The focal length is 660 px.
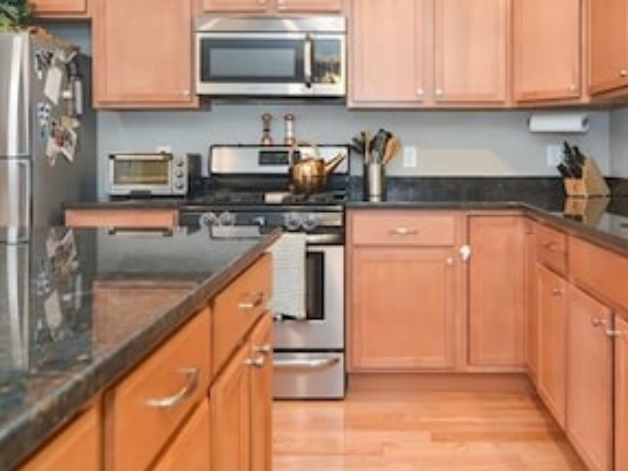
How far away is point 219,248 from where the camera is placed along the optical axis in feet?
4.71

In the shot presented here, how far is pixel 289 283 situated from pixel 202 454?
76.8 inches

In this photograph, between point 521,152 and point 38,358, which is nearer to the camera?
point 38,358

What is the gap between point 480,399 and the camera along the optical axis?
3.17 m

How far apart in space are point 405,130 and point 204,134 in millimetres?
1145

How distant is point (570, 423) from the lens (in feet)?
7.71

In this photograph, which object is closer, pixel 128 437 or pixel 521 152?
pixel 128 437

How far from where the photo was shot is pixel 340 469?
2516 millimetres

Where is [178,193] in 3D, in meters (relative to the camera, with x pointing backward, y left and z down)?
(-3.51, 0.68, -0.23)

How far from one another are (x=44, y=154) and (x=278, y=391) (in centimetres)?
154

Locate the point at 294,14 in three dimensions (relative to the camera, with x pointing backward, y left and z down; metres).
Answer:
(-3.37, 0.10, -1.16)

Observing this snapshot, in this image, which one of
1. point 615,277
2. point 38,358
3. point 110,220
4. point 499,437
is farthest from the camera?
point 110,220

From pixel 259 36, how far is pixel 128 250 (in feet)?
7.26

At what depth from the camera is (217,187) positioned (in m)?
3.76

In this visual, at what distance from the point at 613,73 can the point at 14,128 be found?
2.60 m

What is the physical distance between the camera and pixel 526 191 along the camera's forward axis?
367 cm

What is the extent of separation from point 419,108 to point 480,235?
0.80 meters

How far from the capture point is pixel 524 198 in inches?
139

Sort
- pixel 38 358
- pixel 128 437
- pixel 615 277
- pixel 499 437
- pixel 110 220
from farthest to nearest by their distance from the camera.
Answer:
pixel 110 220 > pixel 499 437 > pixel 615 277 > pixel 128 437 > pixel 38 358

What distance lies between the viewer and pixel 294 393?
3221 mm

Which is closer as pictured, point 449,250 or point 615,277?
point 615,277

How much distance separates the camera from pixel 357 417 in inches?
119

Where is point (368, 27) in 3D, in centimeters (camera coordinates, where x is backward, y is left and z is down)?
(-334, -29, -109)
